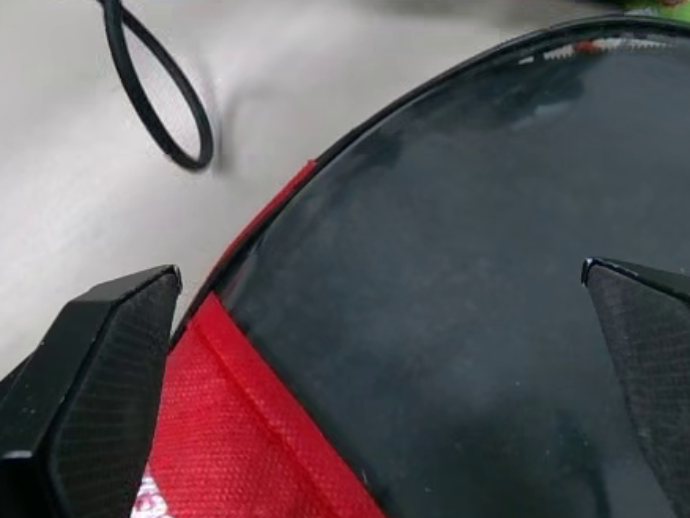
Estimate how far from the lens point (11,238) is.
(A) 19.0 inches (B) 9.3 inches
B
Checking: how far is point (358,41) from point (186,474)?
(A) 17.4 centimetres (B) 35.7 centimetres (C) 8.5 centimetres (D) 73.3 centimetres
A
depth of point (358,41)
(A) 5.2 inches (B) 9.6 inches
B
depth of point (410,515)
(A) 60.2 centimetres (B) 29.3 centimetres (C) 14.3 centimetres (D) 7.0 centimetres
C
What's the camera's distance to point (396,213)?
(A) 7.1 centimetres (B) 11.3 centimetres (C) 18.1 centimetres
C
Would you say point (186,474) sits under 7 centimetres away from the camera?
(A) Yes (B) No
B
